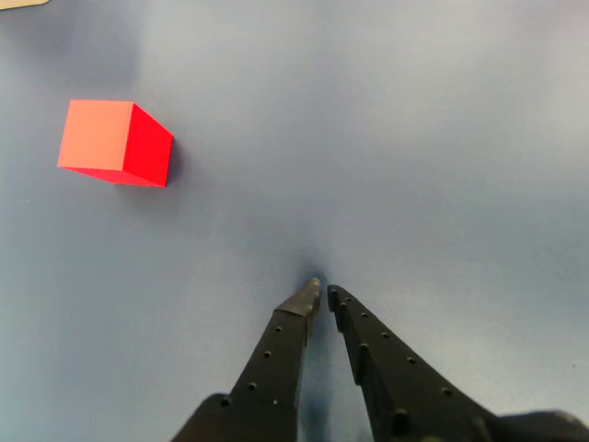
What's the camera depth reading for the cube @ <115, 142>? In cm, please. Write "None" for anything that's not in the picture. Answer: 11.4 centimetres
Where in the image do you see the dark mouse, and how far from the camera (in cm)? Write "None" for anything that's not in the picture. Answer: None
